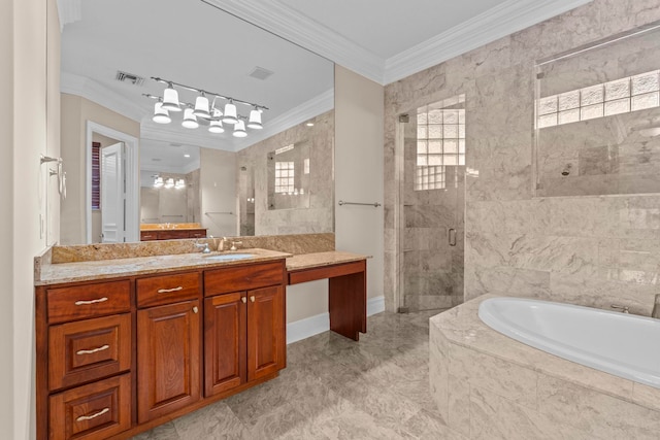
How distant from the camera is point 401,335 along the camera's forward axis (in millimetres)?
2850

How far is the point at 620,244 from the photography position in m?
2.00

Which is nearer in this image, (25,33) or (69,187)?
(25,33)

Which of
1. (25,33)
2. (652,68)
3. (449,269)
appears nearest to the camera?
(25,33)

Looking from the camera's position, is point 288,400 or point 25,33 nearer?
point 25,33

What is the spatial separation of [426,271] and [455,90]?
6.80ft

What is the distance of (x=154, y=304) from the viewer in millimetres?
1554

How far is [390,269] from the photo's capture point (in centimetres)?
348

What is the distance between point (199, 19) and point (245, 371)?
2.45m

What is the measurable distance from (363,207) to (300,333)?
1462mm

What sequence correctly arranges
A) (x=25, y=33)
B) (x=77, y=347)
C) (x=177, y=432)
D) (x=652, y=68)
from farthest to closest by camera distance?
(x=652, y=68) → (x=177, y=432) → (x=77, y=347) → (x=25, y=33)

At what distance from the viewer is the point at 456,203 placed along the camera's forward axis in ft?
12.4

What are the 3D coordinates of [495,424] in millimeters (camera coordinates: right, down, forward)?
(746, 920, 1356)

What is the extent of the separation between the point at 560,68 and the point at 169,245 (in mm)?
3260

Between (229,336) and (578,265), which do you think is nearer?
(229,336)

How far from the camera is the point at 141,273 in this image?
1.51 metres

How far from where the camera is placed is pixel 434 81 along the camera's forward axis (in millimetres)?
3074

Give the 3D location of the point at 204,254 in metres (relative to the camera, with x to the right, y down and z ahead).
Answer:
(-0.90, 0.24, 2.15)

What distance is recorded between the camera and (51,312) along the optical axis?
1277 mm

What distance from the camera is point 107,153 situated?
186 centimetres

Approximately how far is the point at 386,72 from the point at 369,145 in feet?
2.88

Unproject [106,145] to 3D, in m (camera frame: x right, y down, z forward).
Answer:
(-1.37, -0.46, 1.85)

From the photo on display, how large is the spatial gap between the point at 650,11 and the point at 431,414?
2878mm
